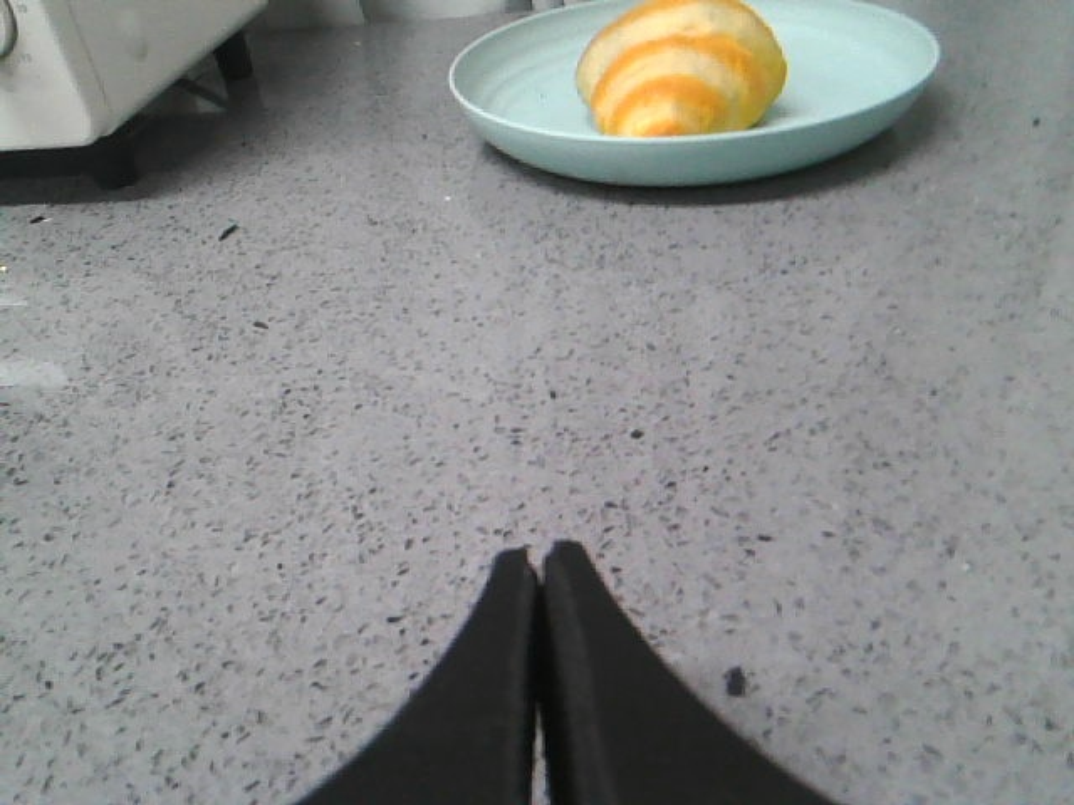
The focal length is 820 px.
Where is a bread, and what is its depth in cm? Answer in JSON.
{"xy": [680, 69], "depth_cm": 30.7}
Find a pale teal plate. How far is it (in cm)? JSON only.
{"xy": [839, 94], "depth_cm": 36.2}
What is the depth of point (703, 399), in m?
0.214
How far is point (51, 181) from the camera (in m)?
0.369
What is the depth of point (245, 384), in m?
0.237
